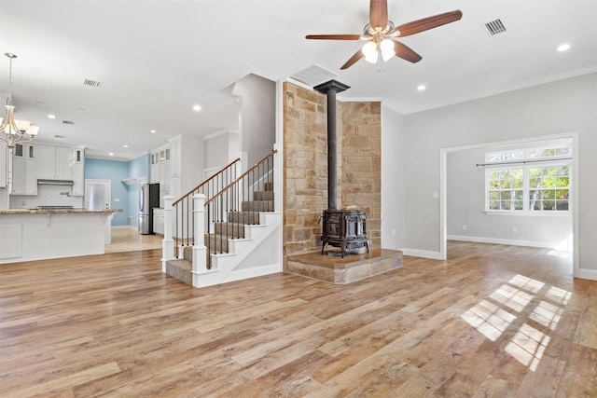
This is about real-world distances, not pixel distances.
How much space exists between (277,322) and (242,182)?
11.1 feet

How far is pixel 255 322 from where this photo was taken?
2.62 metres

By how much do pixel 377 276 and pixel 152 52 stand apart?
4315 mm

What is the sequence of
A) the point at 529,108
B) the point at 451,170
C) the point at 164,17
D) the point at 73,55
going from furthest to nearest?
the point at 451,170 → the point at 529,108 → the point at 73,55 → the point at 164,17

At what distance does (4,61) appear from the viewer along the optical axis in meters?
4.01

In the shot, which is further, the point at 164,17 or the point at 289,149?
the point at 289,149

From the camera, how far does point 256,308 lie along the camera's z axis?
300 cm

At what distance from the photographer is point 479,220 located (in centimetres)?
841

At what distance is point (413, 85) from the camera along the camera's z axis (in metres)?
4.90

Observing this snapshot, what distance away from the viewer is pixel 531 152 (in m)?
7.69

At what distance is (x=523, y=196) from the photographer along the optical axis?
25.7 ft

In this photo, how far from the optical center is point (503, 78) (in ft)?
15.1

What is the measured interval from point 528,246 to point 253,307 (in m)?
7.69

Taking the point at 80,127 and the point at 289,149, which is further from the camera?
the point at 80,127

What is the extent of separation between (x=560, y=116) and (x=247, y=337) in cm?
544

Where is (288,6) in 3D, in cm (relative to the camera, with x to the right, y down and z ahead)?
(-10, -190, 293)

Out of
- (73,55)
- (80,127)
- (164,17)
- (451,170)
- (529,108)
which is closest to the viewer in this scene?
(164,17)

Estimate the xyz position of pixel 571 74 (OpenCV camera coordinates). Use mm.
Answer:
(4050, -1855, 4387)

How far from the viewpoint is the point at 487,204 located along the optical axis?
8312 mm

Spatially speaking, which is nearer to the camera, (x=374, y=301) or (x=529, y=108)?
(x=374, y=301)

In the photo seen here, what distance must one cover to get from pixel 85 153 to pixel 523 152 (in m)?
14.2

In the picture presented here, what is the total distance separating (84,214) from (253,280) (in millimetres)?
4262

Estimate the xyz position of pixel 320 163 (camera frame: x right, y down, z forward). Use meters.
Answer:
(0.38, -0.61, 5.08)
